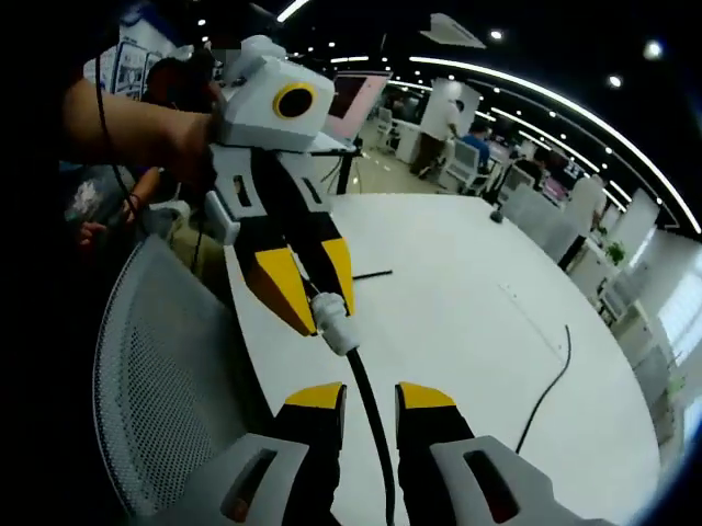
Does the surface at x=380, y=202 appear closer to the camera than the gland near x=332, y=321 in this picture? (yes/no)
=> no
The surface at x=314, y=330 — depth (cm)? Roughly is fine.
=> about 12cm
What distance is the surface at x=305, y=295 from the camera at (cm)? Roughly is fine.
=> about 12cm
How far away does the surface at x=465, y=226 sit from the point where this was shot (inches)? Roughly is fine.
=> about 29in
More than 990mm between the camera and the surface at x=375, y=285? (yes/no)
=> no
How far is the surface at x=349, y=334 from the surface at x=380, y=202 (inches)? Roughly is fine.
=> about 25in
